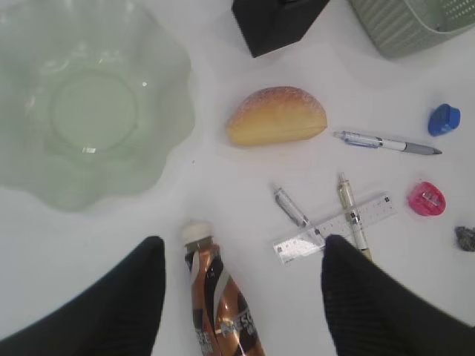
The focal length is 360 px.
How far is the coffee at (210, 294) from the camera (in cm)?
34.5
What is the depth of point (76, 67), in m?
0.410
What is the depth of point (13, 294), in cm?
36.4
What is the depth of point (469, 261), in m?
0.467
